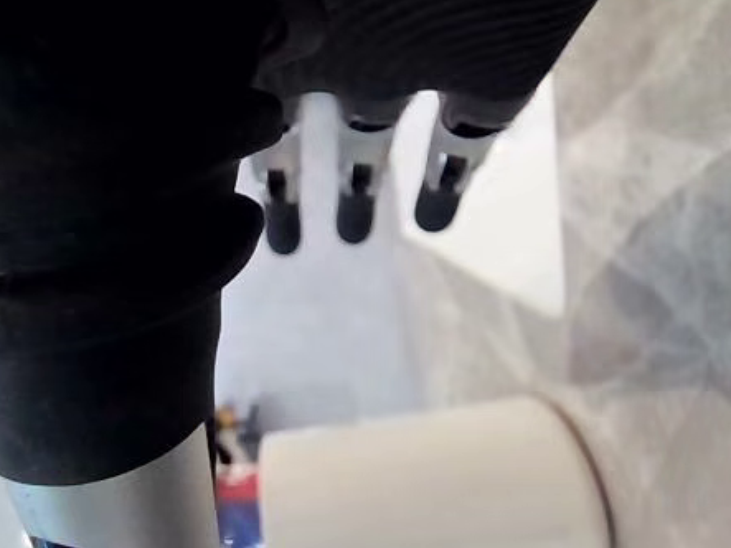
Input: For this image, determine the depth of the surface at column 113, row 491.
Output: Depth: 63 millimetres.
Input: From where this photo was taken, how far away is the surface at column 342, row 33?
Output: The surface at column 342, row 33 sits about 69 millimetres away.
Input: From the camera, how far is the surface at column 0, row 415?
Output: I'd estimate 55 millimetres.
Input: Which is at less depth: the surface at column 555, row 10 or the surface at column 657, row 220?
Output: That's the surface at column 555, row 10.
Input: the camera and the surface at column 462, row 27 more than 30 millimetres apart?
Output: Yes
